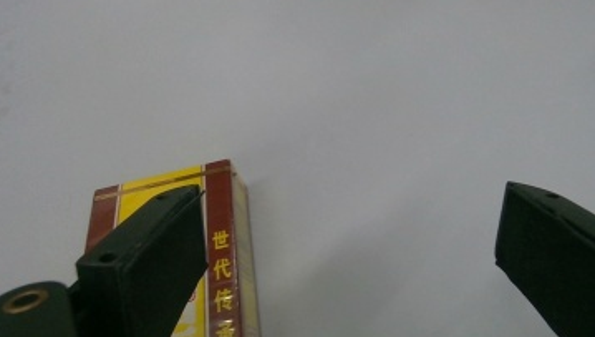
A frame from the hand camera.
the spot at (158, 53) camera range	23 cm
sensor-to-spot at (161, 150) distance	19 cm
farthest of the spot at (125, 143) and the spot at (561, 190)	The spot at (125, 143)
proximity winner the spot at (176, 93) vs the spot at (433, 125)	The spot at (433, 125)
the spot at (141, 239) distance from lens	7 cm
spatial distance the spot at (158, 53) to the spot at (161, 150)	8 cm
